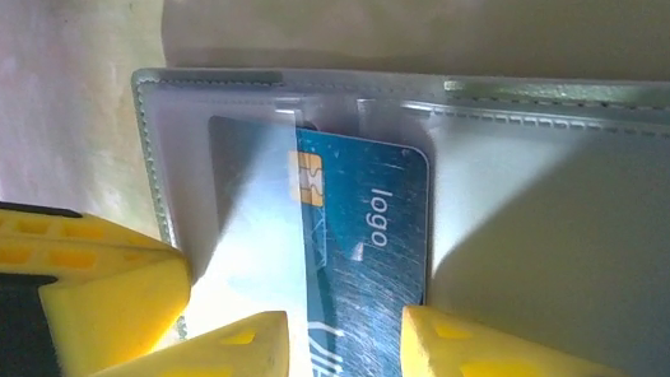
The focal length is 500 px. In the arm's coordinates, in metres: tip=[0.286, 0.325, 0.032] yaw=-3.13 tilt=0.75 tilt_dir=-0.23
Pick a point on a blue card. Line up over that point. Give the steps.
Blue card: pixel (366, 214)
Spot straight below the gripper: (374, 311)
Gap right in the image ≈ -0.002 m
Gap up in the image ≈ 0.021 m
Image right, in the arm's axes = (cos(yaw), sin(yaw)) = (cos(-3.13), sin(-3.13)) = (-1.000, -0.012)
Image up, in the arm's axes = (-sin(yaw), cos(yaw)) = (0.012, -1.000)
Move = gap right × image right + gap up × image up = -0.002 × (-1.000, -0.012) + 0.021 × (0.012, -1.000) = (0.002, -0.021) m
New position = tip + move = (0.286, 0.325) + (0.002, -0.021) = (0.288, 0.304) m
Distance to move = √(0.002² + (-0.021)²) = 0.021 m
Already lined up (within 0.02 m)? 0.021 ≥ 0.02, so no
